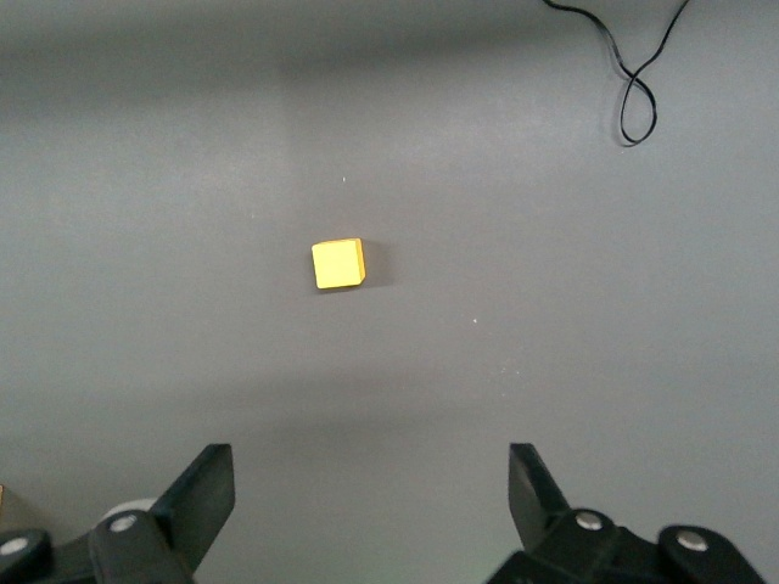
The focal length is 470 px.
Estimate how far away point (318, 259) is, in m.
0.535
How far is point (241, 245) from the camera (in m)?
0.588
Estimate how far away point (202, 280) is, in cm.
59.9
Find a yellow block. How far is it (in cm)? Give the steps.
Pixel: (338, 267)
Edges: (315, 266), (363, 260)
Size in pixels = √((363 − 315)² + (266 − 260)²) = 48 px
True size ≈ 5.5 cm
Depth = focal length × true size ÷ size in pixels = 470 × 5.5 ÷ 48 = 53.9 cm
